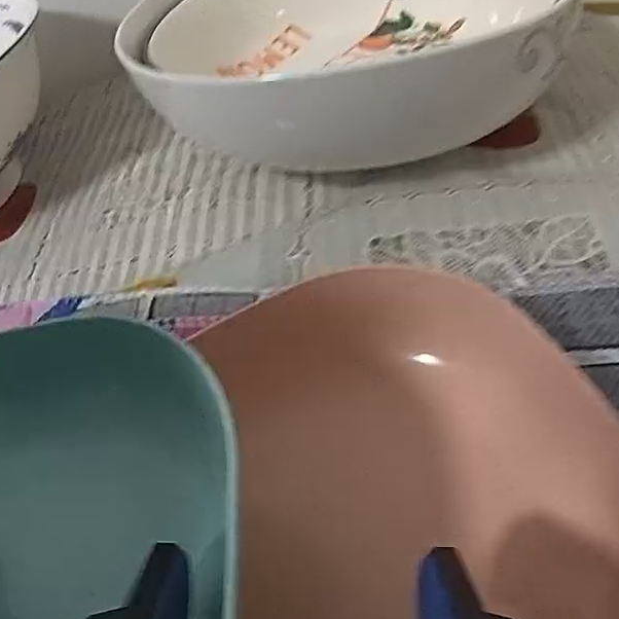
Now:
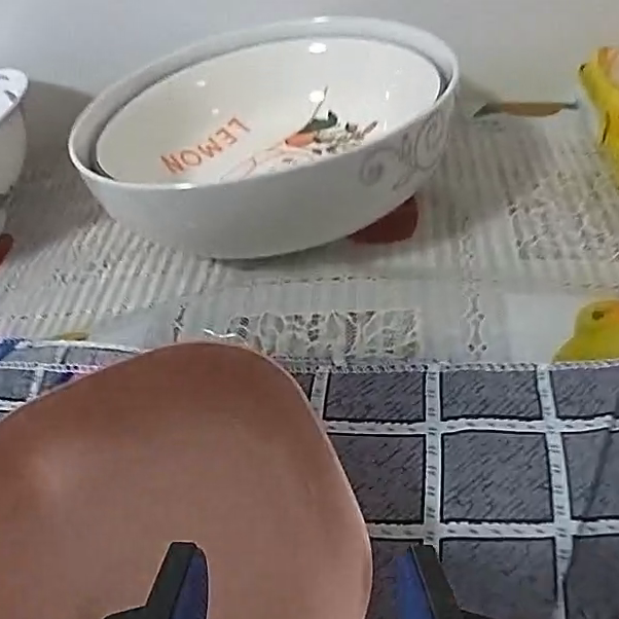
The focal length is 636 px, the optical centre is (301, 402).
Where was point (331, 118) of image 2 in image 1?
[405, 19]
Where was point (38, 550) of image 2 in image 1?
hidden
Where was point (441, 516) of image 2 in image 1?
out of view
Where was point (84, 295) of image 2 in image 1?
[150, 236]
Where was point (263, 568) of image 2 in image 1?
[509, 550]
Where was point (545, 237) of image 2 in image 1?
out of view
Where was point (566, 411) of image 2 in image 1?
out of view
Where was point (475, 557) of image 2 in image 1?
out of view
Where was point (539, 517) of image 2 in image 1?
out of view
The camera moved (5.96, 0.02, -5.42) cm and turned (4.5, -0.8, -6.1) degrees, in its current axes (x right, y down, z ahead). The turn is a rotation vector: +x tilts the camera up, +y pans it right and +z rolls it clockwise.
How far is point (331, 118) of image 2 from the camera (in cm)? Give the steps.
In image 1: (405, 19)
Lens distortion: too large to triangulate
Depth ≈ 35.0 cm
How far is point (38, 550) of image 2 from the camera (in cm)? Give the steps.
In image 1: hidden, so can't triangulate
Depth ≈ 21.1 cm
